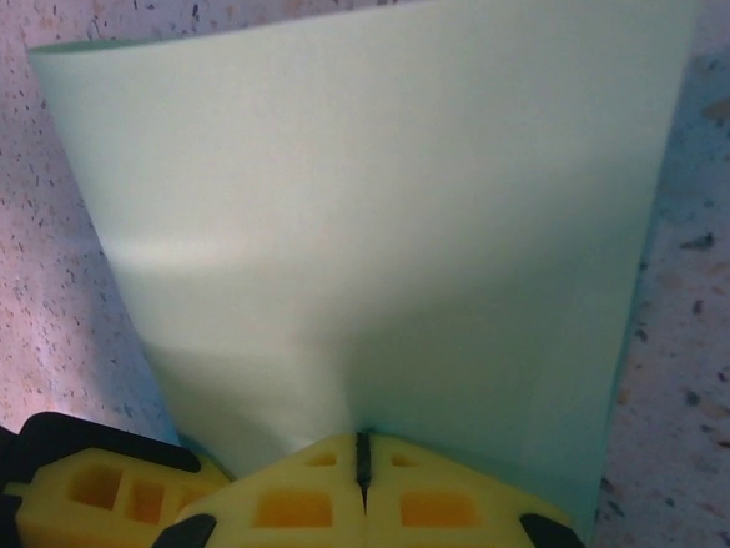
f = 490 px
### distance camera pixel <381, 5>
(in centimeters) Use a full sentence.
The camera's distance to pixel <381, 5> comes out to 7.4 cm.

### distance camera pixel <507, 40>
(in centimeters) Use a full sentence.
The camera's distance to pixel <507, 40> comes out to 6.1 cm.

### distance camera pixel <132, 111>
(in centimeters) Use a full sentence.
The camera's distance to pixel <132, 111> comes out to 10.1 cm.

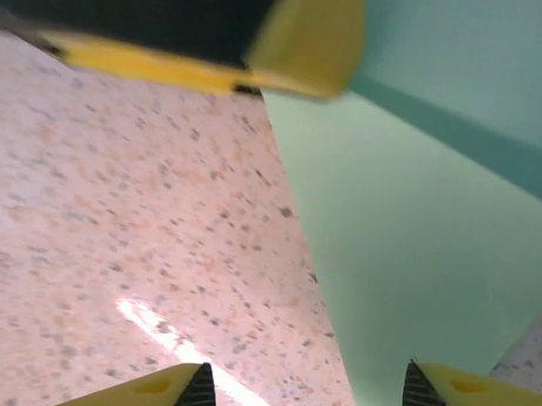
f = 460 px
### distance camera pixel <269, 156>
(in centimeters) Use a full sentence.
The camera's distance to pixel <269, 156> comes out to 16.3 cm.

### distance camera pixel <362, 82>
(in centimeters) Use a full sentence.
The camera's distance to pixel <362, 82> comes out to 15.5 cm.

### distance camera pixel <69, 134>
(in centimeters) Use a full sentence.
The camera's distance to pixel <69, 134> comes out to 19.2 cm.

